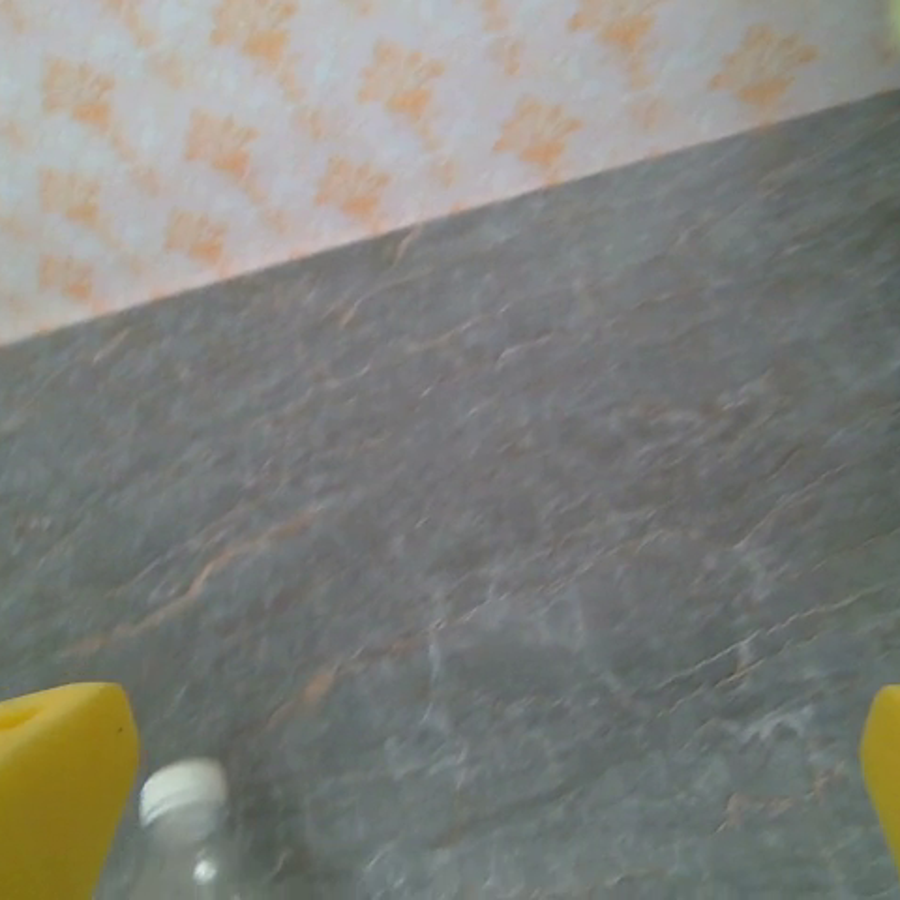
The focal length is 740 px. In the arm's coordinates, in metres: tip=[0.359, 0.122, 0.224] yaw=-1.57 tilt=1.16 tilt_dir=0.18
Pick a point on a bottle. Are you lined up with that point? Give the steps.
Bottle: at (195, 861)
Spot straight below the gripper: below the image
Offset right in the image ≈ -0.224 m
Offset up in the image ≈ 0.023 m
Image right, in the arm's axes = (cos(yaw), sin(yaw)) = (cos(-1.57), sin(-1.57)) = (0.001, -1.000)
Image up, in the arm's axes = (-sin(yaw), cos(yaw)) = (1.000, 0.001)
Move = offset right × image right + offset up × image up = -0.224 × (0.001, -1.000) + 0.023 × (1.000, 0.001) = (0.023, 0.224) m
Goal = tip + move = (0.359, 0.122) + (0.023, 0.224) = (0.382, 0.346) m
Distance to move = √(0.023² + 0.224²) = 0.225 m
Lined up (within 0.02 m)? 0.225 ≥ 0.02, so no
